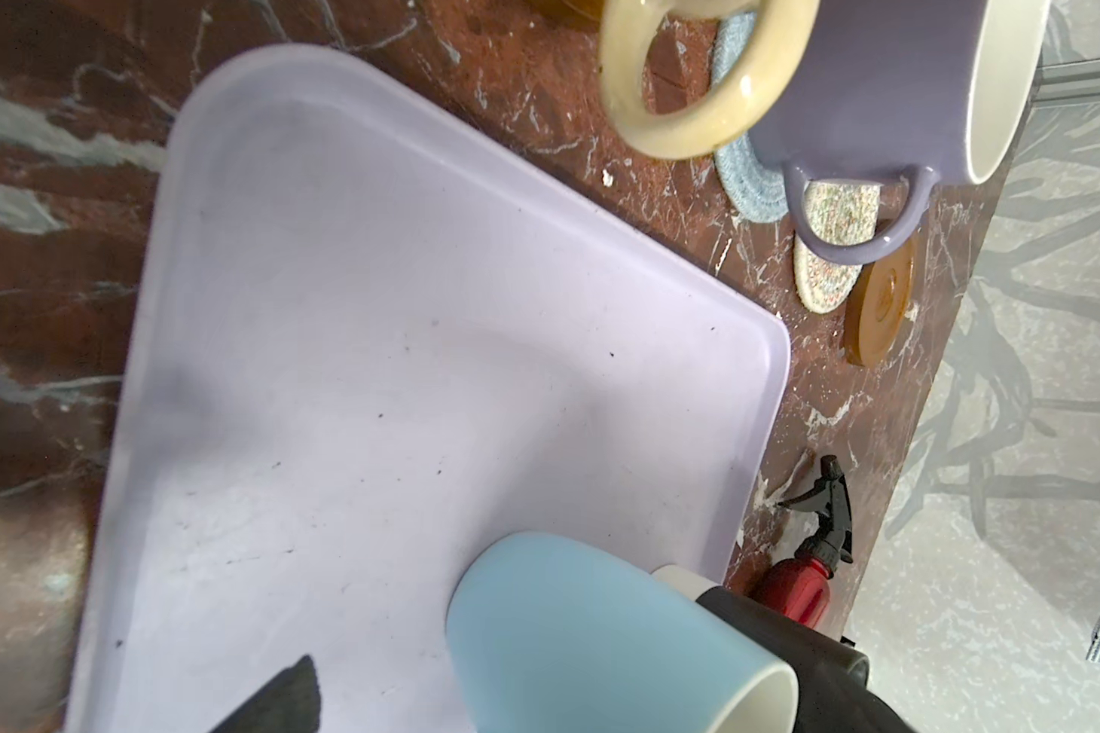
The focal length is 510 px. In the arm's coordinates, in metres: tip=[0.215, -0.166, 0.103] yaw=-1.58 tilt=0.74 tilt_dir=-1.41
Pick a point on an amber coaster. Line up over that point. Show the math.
Amber coaster: at (880, 315)
Spot straight below the gripper: (356, 499)
Error right in the image ≈ 0.426 m
Error up in the image ≈ 0.003 m
Image right, in the arm's axes = (cos(yaw), sin(yaw)) = (cos(-1.58), sin(-1.58)) = (-0.009, -1.000)
Image up, in the arm's axes = (-sin(yaw), cos(yaw)) = (1.000, -0.009)
Move = error right × image right + error up × image up = 0.426 × (-0.009, -1.000) + 0.003 × (1.000, -0.009) = (-0.001, -0.426) m
Target = tip + move = (0.215, -0.166) + (-0.001, -0.426) = (0.214, -0.592) m
Length of the move = √((-0.001)² + (-0.426)²) = 0.426 m
Lined up to begin with (within 0.02 m)? 0.426 ≥ 0.02, so no
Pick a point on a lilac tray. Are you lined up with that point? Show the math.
Lilac tray: at (426, 347)
Spot straight below the gripper: (356, 499)
Error right in the image ≈ 0.028 m
Error up in the image ≈ 0.041 m
Image right, in the arm's axes = (cos(yaw), sin(yaw)) = (cos(-1.58), sin(-1.58)) = (-0.009, -1.000)
Image up, in the arm's axes = (-sin(yaw), cos(yaw)) = (1.000, -0.009)
Move = error right × image right + error up × image up = 0.028 × (-0.009, -1.000) + 0.041 × (1.000, -0.009) = (0.041, -0.028) m
Target = tip + move = (0.215, -0.166) + (0.041, -0.028) = (0.256, -0.194) m
Length of the move = √(0.041² + (-0.028)²) = 0.050 m
Lined up (within 0.02 m)? 0.050 ≥ 0.02, so no
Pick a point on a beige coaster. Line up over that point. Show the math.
Beige coaster: at (825, 283)
Spot straight below the gripper: (356, 499)
Error right in the image ≈ 0.313 m
Error up in the image ≈ 0.036 m
Image right, in the arm's axes = (cos(yaw), sin(yaw)) = (cos(-1.58), sin(-1.58)) = (-0.009, -1.000)
Image up, in the arm's axes = (-sin(yaw), cos(yaw)) = (1.000, -0.009)
Move = error right × image right + error up × image up = 0.313 × (-0.009, -1.000) + 0.036 × (1.000, -0.009) = (0.033, -0.313) m
Target = tip + move = (0.215, -0.166) + (0.033, -0.313) = (0.248, -0.479) m
Length of the move = √(0.033² + (-0.313)²) = 0.315 m
Lined up to begin with (within 0.02 m)? 0.315 ≥ 0.02, so no
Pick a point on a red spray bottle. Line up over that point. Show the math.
Red spray bottle: at (799, 588)
Spot straight below the gripper: (356, 499)
Error right in the image ≈ 0.306 m
Error up in the image ≈ -0.177 m
Image right, in the arm's axes = (cos(yaw), sin(yaw)) = (cos(-1.58), sin(-1.58)) = (-0.009, -1.000)
Image up, in the arm's axes = (-sin(yaw), cos(yaw)) = (1.000, -0.009)
Move = error right × image right + error up × image up = 0.306 × (-0.009, -1.000) + (-0.177) × (1.000, -0.009) = (-0.180, -0.304) m
Target = tip + move = (0.215, -0.166) + (-0.180, -0.304) = (0.035, -0.470) m
Length of the move = √((-0.180)² + (-0.304)²) = 0.353 m
Lined up to begin with (within 0.02 m)? 0.353 ≥ 0.02, so no
